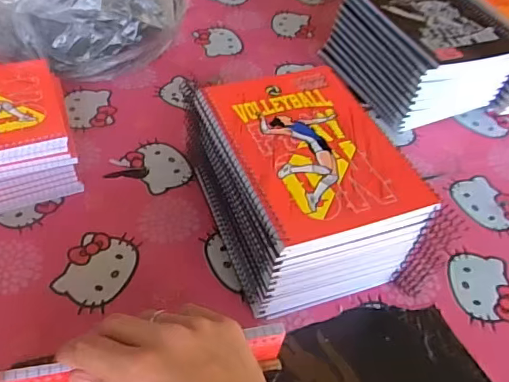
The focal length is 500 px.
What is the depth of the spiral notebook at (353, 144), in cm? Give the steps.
Opposite edges: (197, 93), (438, 204)
Actual size ≈ 24.7 cm
Size in pixels = √((438 - 197)² + (204 - 93)²) = 265 px
Depth = focal length · actual size / size in pixels = 500 · 24.7 / 265 = 46.6 cm
